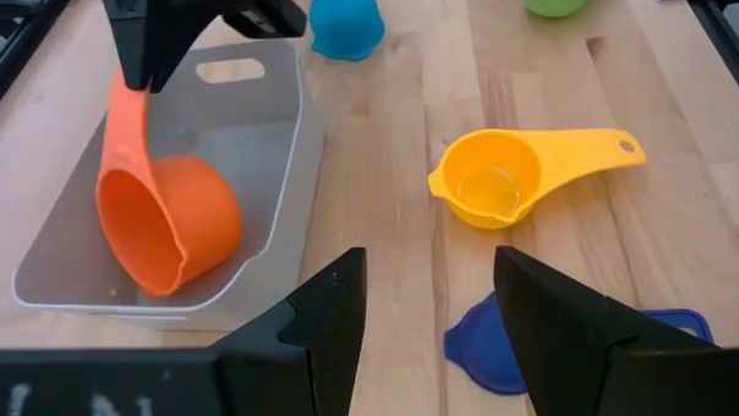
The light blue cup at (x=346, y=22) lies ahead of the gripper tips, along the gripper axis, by 0.290 meters.
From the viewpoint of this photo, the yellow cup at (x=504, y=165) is 0.271 meters away.
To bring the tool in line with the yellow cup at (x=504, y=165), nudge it right.
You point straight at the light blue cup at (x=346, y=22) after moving 0.054 meters left and 0.084 meters up.
